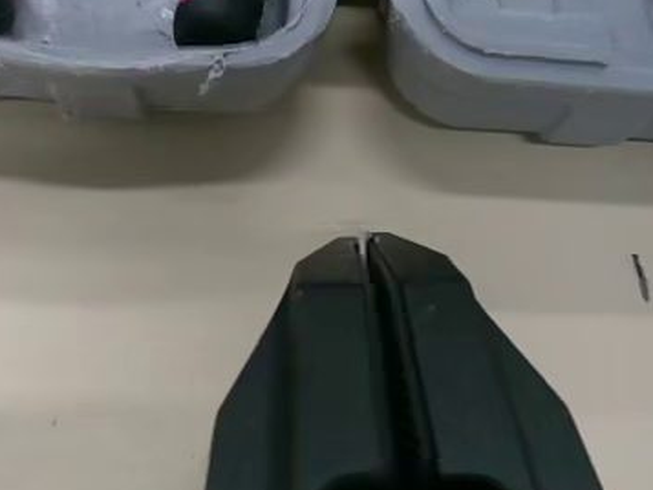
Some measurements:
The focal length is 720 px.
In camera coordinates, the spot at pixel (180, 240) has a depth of 10.7 cm.
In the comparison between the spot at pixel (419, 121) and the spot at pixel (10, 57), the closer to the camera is the spot at pixel (10, 57).
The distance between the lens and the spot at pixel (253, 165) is 11.1 cm.
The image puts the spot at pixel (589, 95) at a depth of 10.2 cm.
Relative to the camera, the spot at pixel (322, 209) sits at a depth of 11.0 cm.
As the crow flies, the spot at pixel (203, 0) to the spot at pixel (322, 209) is 3.5 cm.
